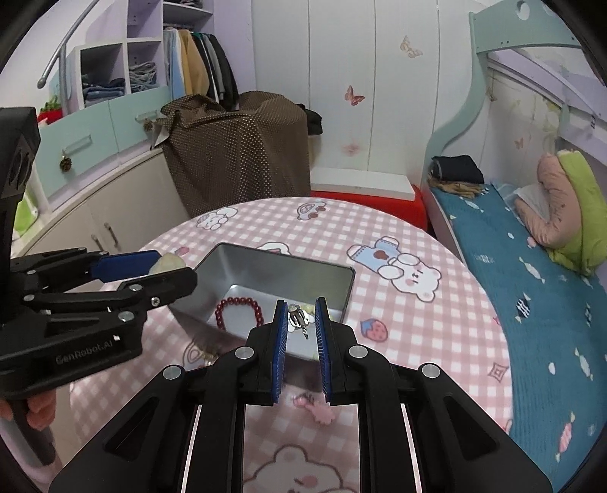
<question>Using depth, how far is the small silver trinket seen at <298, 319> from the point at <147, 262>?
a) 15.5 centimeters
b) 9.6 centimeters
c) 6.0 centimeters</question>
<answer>a) 15.5 centimeters</answer>
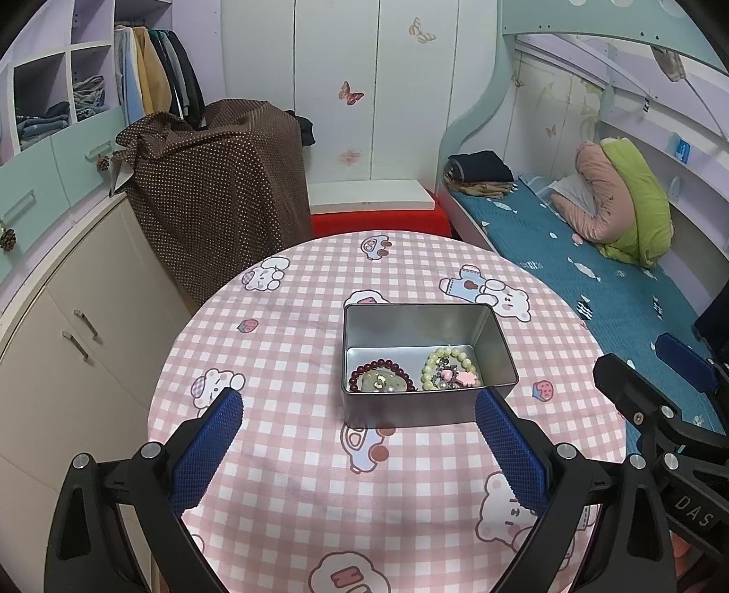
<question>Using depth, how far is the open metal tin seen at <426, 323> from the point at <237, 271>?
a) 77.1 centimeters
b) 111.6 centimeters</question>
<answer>a) 77.1 centimeters</answer>
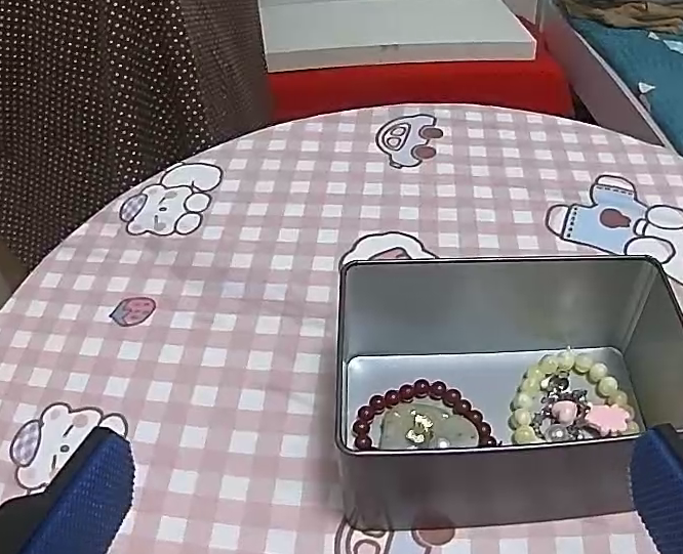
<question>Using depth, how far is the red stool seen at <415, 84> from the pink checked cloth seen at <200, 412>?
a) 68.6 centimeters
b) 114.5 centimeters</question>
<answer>b) 114.5 centimeters</answer>
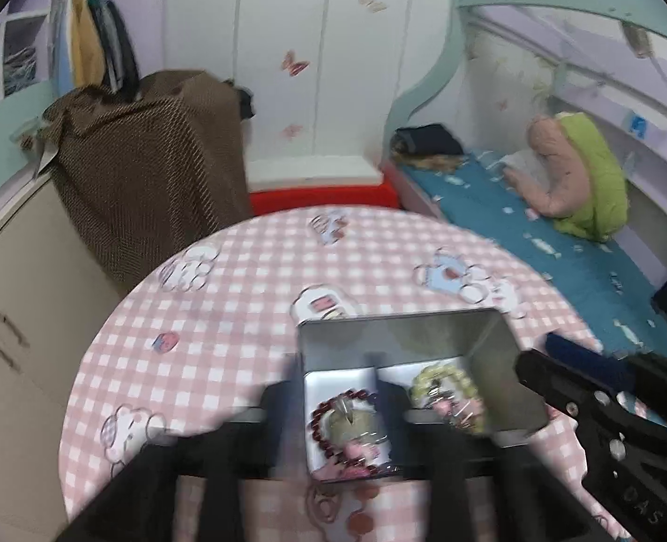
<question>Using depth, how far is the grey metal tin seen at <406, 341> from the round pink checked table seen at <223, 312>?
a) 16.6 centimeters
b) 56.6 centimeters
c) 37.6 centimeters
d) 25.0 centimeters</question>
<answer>a) 16.6 centimeters</answer>
